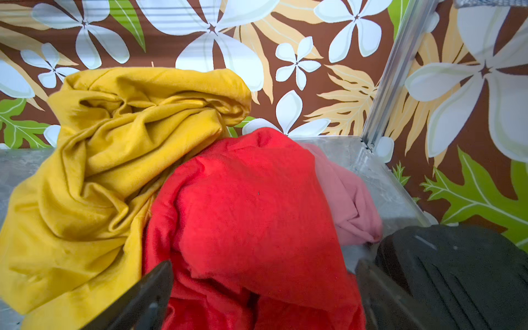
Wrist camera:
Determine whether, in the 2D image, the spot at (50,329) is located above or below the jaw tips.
The spot at (50,329) appears below the jaw tips in the 2D image.
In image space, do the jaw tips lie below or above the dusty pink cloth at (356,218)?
In the picture, the jaw tips are below the dusty pink cloth at (356,218).
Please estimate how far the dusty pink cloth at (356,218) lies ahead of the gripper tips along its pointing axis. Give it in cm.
Approximately 13.0 cm.
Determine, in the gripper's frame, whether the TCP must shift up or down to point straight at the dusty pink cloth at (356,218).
In the gripper's own frame, pointing straight at the dusty pink cloth at (356,218) requires the gripper to move down.
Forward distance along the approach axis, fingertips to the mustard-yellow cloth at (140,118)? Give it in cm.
The mustard-yellow cloth at (140,118): 10.1 cm.
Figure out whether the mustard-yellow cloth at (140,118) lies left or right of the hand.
Left, no doubt.
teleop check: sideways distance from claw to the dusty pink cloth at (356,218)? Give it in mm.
Roughly 128 mm right for the dusty pink cloth at (356,218).
